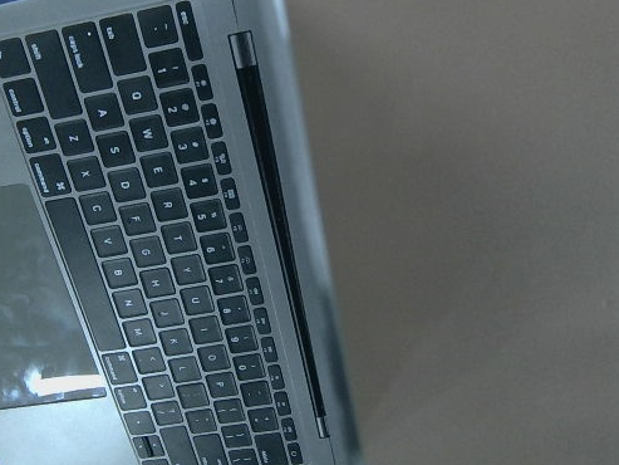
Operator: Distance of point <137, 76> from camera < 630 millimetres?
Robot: yes
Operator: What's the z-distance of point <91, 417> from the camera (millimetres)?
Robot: approx. 352 millimetres
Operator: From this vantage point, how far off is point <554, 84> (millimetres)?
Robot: approx. 277 millimetres
